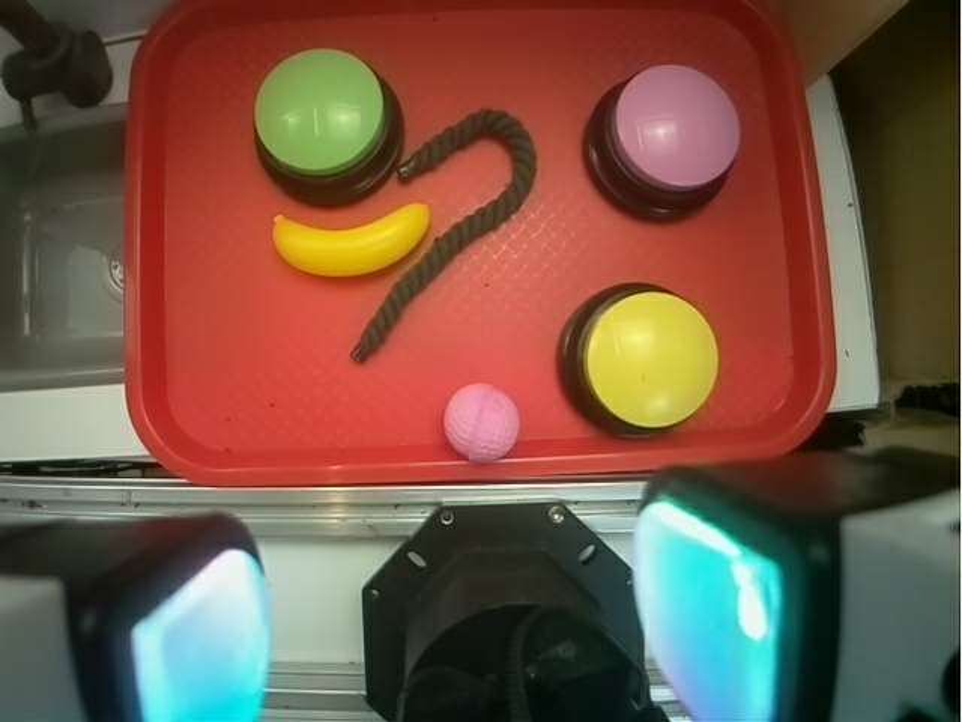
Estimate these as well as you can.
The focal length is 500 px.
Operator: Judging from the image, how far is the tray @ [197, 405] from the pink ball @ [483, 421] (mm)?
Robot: Approximately 168 millimeters.
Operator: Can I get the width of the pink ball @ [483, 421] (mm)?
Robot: Roughly 40 millimeters.
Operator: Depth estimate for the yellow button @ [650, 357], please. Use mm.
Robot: Somewhere near 253 millimeters.
